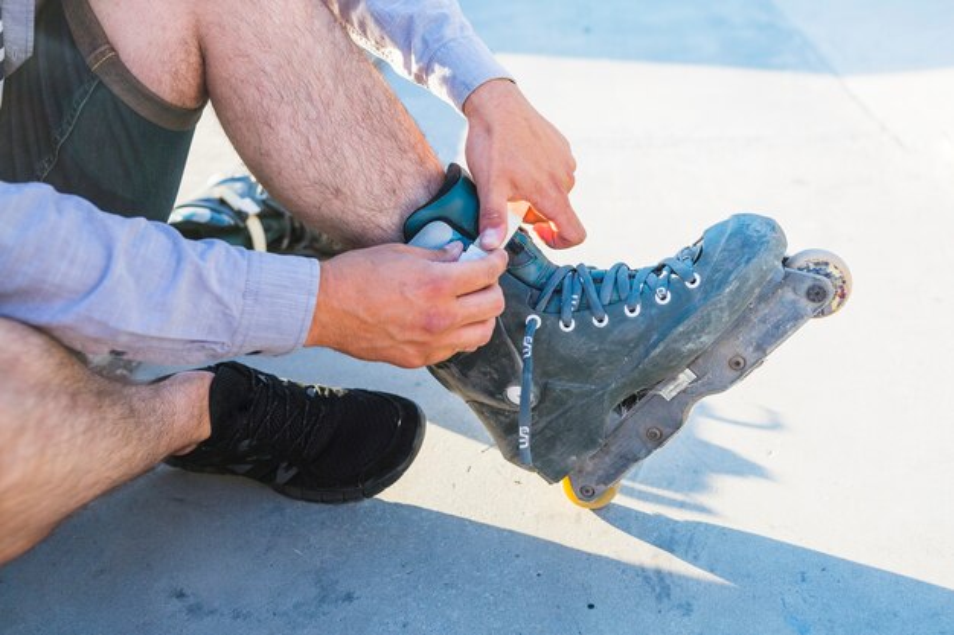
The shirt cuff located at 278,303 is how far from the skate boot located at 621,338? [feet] 1.0 feet.
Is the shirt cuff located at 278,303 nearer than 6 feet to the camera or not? Yep.
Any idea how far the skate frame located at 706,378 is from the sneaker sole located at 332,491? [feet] 1.1 feet.
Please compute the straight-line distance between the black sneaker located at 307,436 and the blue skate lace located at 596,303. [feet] 0.9 feet.
